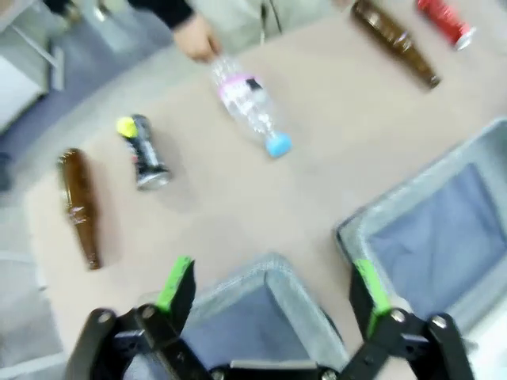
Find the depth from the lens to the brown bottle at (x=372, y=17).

38 centimetres

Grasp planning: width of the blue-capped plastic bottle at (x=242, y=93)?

6 centimetres

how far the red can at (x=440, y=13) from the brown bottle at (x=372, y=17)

16 centimetres

